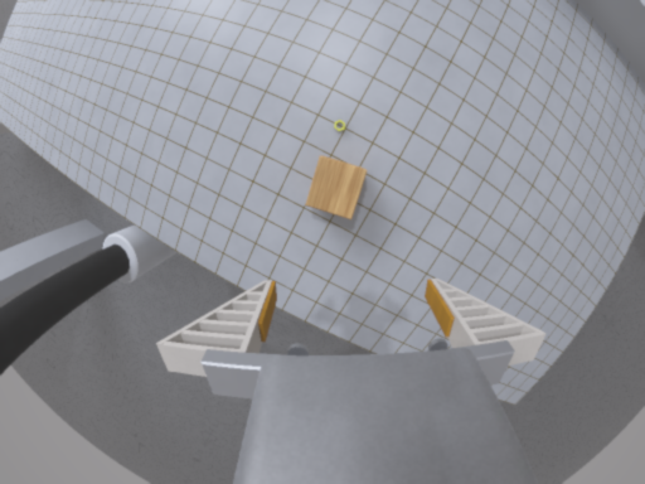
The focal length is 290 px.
How much more distant from the viewpoint is the point at (509, 416) than the block at (335, 187)? (in cm) Number only. -> 110.5
Find the distance between the point at (256, 172) and the block at (335, 187). (in cm) Number only. -> 12.1
what's the real distance the point at (509, 416) to the point at (486, 131)
(in cm) Number only. -> 203.5
How long would a straight line from the point at (126, 163) to the point at (233, 161) be? (in cm) Number only. -> 19.7
Measure how far the point at (219, 183) and the point at (383, 77) are from each other. (in cm) Number only. -> 25.7
